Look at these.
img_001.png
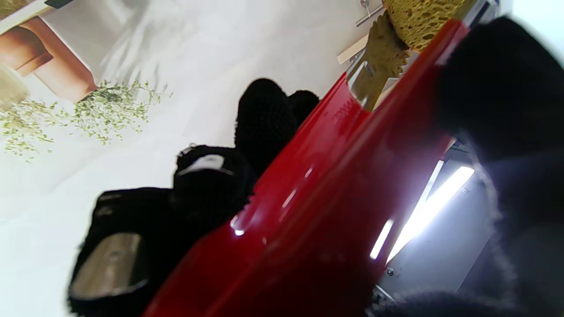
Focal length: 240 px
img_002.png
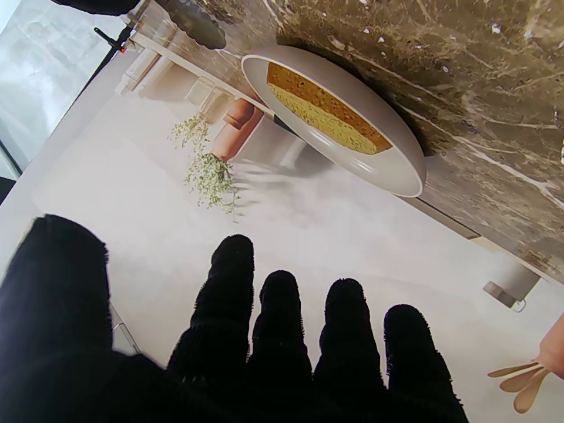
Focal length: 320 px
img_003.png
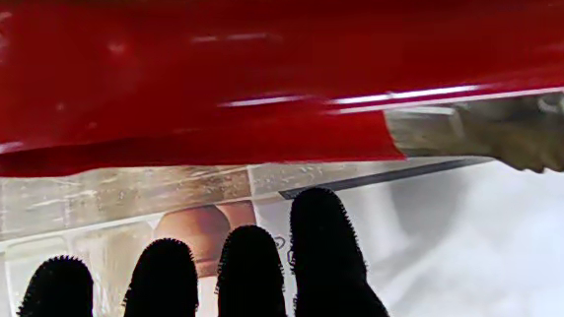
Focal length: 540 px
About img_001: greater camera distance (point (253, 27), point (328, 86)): point (328, 86)
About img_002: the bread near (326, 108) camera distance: 33.2 centimetres
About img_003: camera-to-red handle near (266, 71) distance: 8.5 centimetres
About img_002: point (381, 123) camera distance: 28.1 centimetres
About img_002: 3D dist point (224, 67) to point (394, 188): 39.2 centimetres
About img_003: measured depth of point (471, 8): 9.0 centimetres
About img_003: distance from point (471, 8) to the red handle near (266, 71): 3.6 centimetres
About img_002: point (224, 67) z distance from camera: 60.9 centimetres
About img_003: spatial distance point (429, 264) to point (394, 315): 6.5 centimetres
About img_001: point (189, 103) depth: 63.5 centimetres
